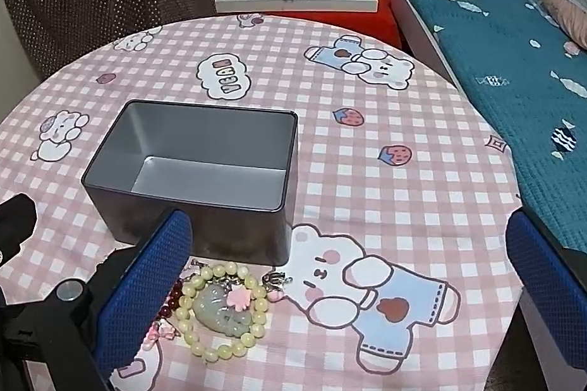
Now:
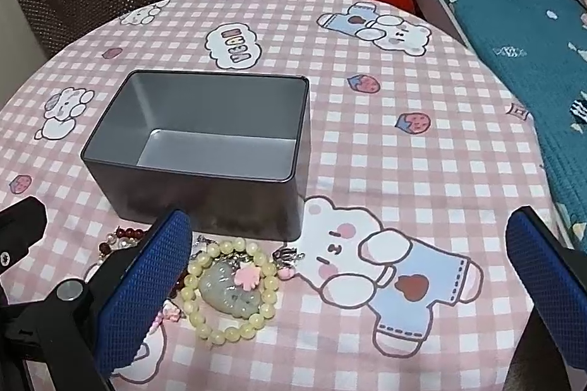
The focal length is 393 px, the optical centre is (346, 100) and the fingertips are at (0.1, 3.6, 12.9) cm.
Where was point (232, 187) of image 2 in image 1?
[224, 215]
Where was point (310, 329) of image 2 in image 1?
[298, 347]
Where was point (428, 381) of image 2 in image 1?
out of view
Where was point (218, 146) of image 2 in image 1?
[210, 175]
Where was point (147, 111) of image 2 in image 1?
[142, 139]
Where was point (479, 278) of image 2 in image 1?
[457, 301]
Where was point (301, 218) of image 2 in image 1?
[289, 245]
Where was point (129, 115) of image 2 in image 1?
[125, 143]
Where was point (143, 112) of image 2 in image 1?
[138, 140]
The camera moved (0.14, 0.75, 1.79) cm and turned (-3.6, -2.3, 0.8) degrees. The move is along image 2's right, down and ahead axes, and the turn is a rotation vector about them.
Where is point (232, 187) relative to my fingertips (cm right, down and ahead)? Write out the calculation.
Same point in image 1: (224, 215)
Lens distortion: too large to triangulate
Depth ≈ 21.1 cm
Right of the camera ≈ -6.4 cm
Down from the camera ≈ 5.0 cm
From the fingertips = (right, down, depth) - fingertips = (-6.4, 5.0, 21.1) - (0.1, 3.6, 12.9) = (-6.5, 1.4, 8.2) cm
Between the fingers? no
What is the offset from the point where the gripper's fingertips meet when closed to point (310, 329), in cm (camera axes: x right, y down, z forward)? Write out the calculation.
Same point in image 1: (298, 347)
Lens distortion: too large to triangulate
Depth ≈ 20.4 cm
Right of the camera ≈ -2.1 cm
Down from the camera ≈ 13.6 cm
From the fingertips = (right, down, depth) - fingertips = (-2.1, 13.6, 20.4) - (0.1, 3.6, 12.9) = (-2.2, 10.0, 7.5) cm
Between the fingers? no
